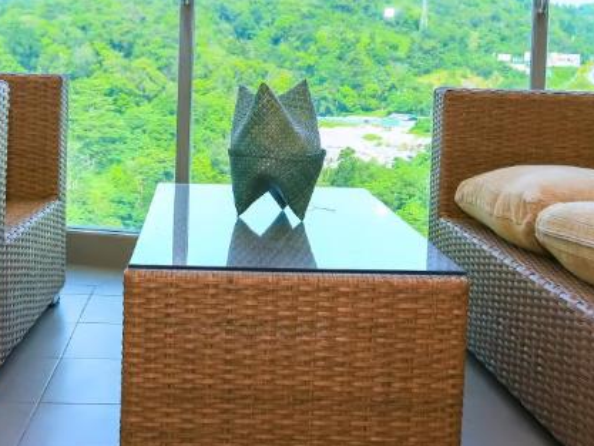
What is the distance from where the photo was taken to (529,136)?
3364 millimetres

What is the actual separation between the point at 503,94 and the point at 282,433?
5.69 feet

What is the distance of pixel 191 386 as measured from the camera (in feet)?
6.48

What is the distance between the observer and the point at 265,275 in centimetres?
195

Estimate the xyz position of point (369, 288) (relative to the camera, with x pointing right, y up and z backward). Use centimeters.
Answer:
(13, -12, -196)

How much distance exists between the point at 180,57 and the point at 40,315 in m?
1.18

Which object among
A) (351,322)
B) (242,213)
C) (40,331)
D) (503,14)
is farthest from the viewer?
(503,14)

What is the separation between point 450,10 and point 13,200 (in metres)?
1.70

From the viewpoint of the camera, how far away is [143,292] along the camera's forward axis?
1.95 meters

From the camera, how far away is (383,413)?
1.99 meters

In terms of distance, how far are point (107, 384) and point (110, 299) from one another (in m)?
0.93

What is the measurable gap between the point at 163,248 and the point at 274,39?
6.41 feet

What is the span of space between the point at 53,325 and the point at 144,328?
1.39m

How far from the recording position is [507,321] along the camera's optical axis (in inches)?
104

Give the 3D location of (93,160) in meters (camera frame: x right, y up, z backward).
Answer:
(-0.76, 0.24, -3.96)

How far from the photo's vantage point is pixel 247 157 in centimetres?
268

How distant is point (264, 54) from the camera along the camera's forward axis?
13.0 feet

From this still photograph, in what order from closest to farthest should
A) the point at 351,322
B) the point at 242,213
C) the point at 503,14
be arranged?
1. the point at 351,322
2. the point at 242,213
3. the point at 503,14

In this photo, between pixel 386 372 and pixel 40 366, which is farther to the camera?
pixel 40 366

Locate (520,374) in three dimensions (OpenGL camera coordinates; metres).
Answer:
(0.53, -0.35, -2.55)

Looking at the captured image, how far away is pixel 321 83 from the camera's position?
394 centimetres

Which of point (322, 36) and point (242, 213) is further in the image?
point (322, 36)

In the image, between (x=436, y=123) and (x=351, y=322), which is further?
(x=436, y=123)
